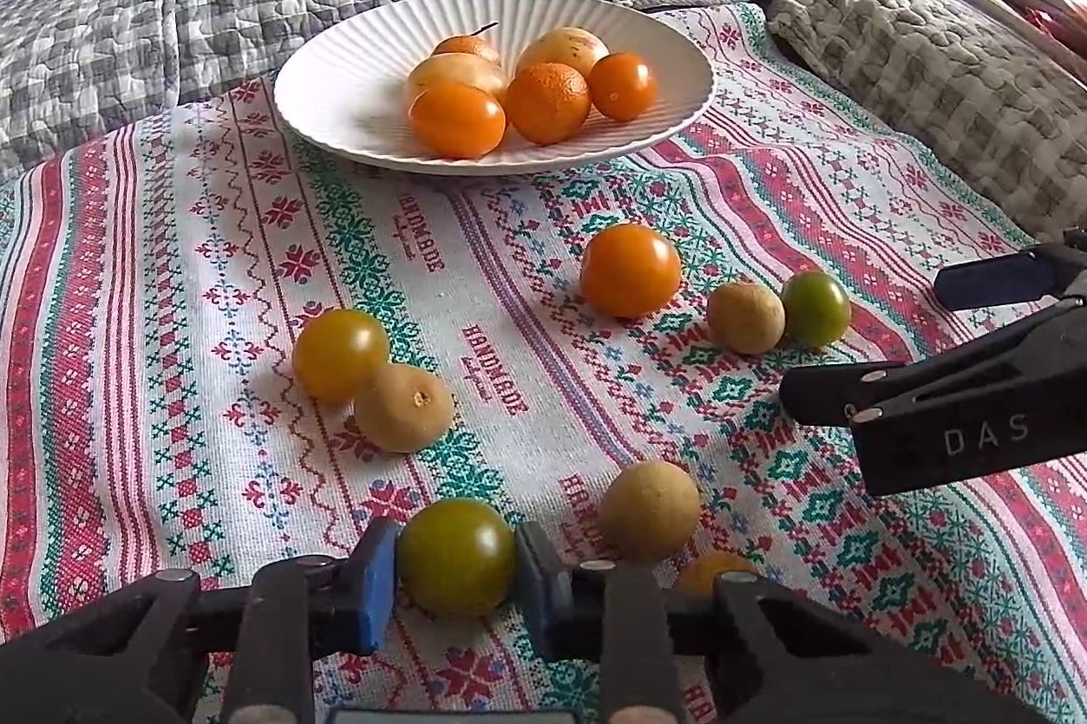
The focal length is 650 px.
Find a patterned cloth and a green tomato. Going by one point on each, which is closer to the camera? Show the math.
Patterned cloth: at (47, 404), depth: about 20.7 cm
Green tomato: at (456, 557), depth: about 14.1 cm
Comparison: 14.1 < 20.7
Closer to the camera: green tomato
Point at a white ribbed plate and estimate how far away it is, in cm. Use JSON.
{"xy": [341, 91], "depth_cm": 30.0}
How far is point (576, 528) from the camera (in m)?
0.17
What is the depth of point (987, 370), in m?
0.11
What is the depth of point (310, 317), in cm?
23.8
